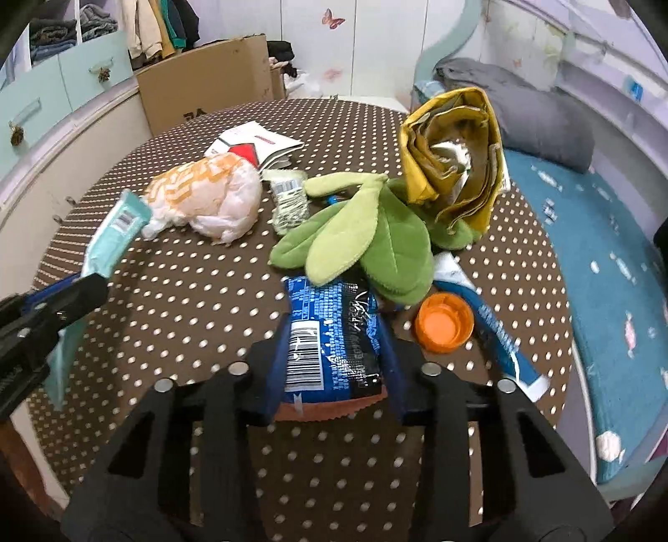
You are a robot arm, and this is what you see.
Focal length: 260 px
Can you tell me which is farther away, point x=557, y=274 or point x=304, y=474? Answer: point x=557, y=274
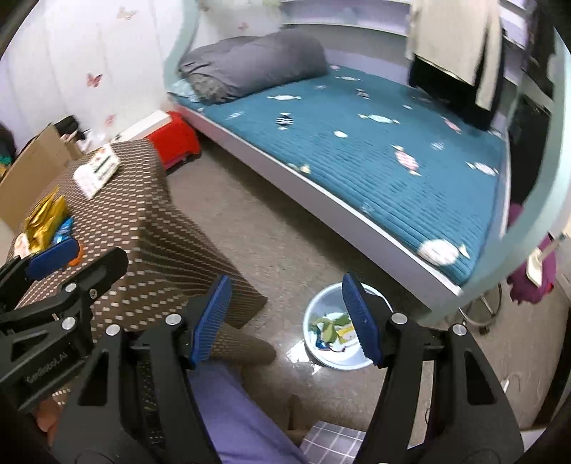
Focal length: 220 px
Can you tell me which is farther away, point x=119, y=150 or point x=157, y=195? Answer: point x=119, y=150
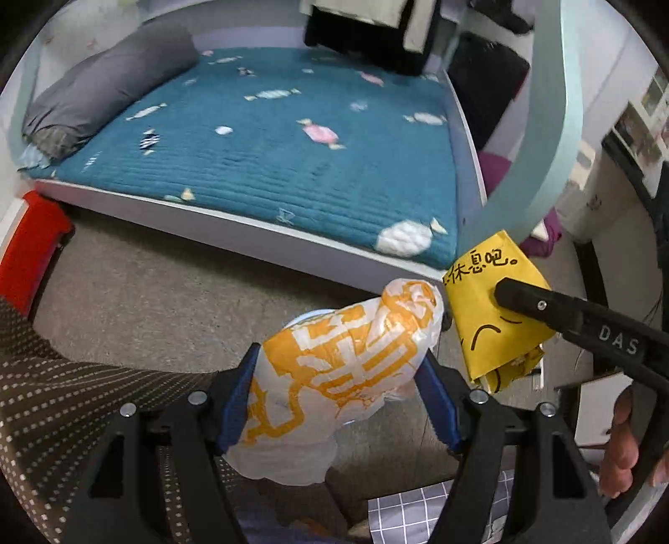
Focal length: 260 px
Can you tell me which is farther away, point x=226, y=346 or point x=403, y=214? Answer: point x=226, y=346
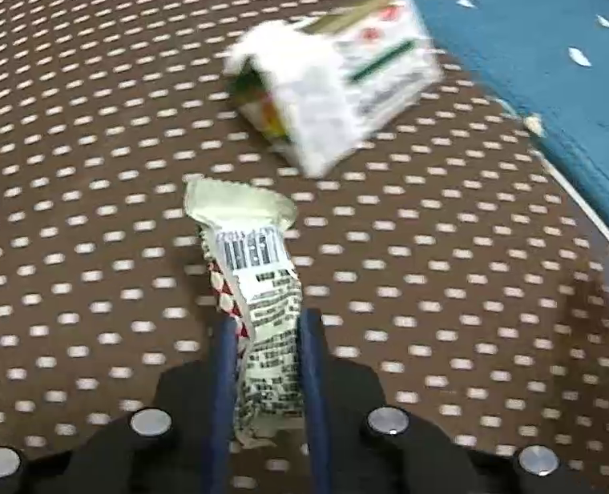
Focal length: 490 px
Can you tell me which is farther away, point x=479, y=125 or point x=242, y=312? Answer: point x=479, y=125
